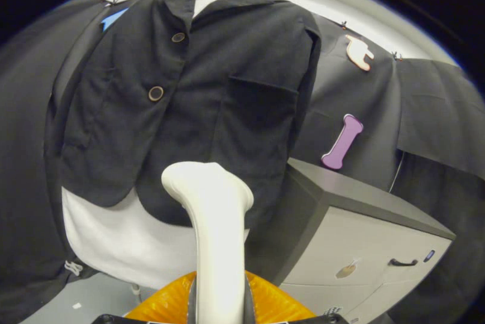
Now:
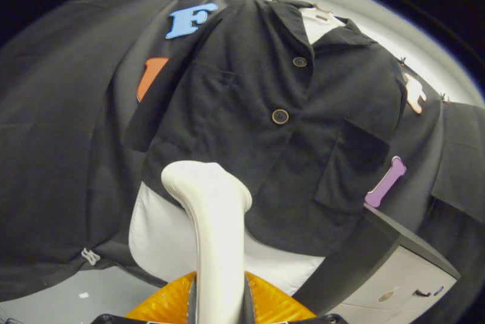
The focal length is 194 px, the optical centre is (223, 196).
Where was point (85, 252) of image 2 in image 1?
[67, 265]
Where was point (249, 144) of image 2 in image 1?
[129, 127]
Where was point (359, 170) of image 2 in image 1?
[257, 127]
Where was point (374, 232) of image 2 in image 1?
[301, 193]
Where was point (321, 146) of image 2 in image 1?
[204, 110]
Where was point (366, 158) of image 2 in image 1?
[264, 112]
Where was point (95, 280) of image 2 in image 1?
[84, 290]
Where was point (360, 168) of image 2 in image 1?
[258, 125]
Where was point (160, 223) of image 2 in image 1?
[84, 218]
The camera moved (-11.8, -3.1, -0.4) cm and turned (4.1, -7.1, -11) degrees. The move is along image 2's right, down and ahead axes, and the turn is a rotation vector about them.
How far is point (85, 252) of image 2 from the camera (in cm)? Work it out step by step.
Same point in image 1: (67, 265)
Lens distortion: too large to triangulate
Depth ≈ 114.2 cm
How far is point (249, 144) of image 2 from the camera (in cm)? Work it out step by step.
Same point in image 1: (129, 127)
Lens distortion: too large to triangulate
Depth ≈ 26.3 cm
